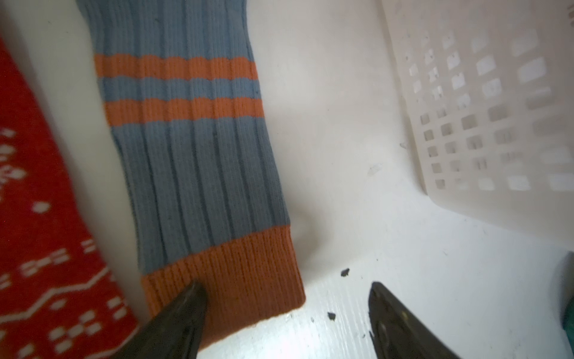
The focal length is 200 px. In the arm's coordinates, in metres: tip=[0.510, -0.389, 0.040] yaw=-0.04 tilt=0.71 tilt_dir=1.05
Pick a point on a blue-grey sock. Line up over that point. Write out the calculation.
Blue-grey sock: at (192, 155)
Spot straight below the gripper: (281, 286)
Offset right in the picture ≈ -0.045 m
Offset up in the picture ≈ 0.060 m
Picture right, in the arm's axes = (cos(yaw), sin(yaw)) = (cos(-0.04), sin(-0.04)) = (0.999, -0.040)
Picture up, in the arm's axes = (-sin(yaw), cos(yaw)) = (0.040, 0.999)
Move = offset right · picture right + offset up · picture up = -0.045 · (0.999, -0.040) + 0.060 · (0.040, 0.999) = (-0.043, 0.062) m
Goal = tip + move = (0.510, -0.389) + (-0.043, 0.062) = (0.467, -0.327) m
Distance to move = √((-0.043)² + 0.062²) = 0.075 m
Lined up before the move (within 0.02 m)? 0.075 ≥ 0.02, so no
